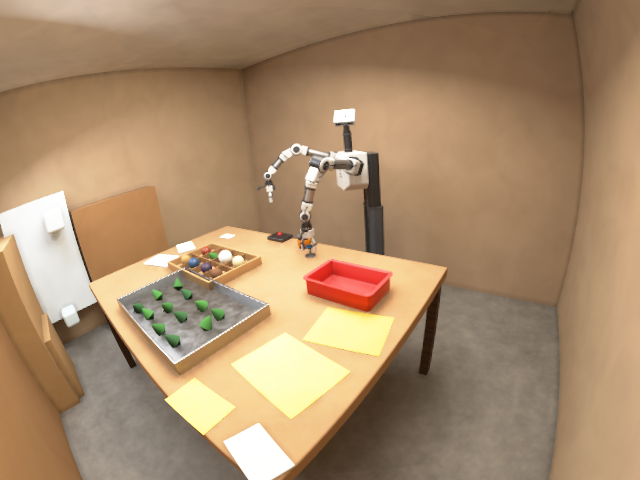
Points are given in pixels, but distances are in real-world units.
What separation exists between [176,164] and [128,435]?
2732 millimetres

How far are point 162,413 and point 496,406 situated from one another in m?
2.11

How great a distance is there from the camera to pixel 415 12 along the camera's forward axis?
1871mm

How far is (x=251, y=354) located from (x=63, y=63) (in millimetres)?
2708

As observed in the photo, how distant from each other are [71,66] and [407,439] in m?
3.71

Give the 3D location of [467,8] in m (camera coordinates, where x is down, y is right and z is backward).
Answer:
(-1.847, 1.177, -1.649)

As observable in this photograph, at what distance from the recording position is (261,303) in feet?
4.11

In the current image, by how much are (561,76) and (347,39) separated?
6.613ft

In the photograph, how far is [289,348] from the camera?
3.402 feet

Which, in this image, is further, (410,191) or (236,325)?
(410,191)

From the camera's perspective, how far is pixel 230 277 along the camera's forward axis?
1587mm

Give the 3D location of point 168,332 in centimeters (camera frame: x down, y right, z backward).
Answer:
(40.6, -66.6, -114.4)

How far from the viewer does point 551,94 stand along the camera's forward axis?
5.317 feet

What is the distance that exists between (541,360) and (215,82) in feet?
14.28

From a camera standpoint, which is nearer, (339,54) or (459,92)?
(459,92)

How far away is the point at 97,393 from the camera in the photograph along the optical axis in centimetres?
160.9

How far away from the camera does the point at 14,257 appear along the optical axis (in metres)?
1.35

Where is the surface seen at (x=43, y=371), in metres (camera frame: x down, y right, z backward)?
(0.913, -1.920, -1.271)

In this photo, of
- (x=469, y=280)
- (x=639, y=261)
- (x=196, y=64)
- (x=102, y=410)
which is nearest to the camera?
(x=639, y=261)

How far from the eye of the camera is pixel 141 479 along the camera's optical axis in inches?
40.98

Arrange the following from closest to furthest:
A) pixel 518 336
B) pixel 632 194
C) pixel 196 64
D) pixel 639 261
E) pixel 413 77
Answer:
pixel 639 261 → pixel 632 194 → pixel 518 336 → pixel 413 77 → pixel 196 64

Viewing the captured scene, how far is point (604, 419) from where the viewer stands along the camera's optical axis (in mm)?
597

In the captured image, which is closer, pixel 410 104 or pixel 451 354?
pixel 451 354
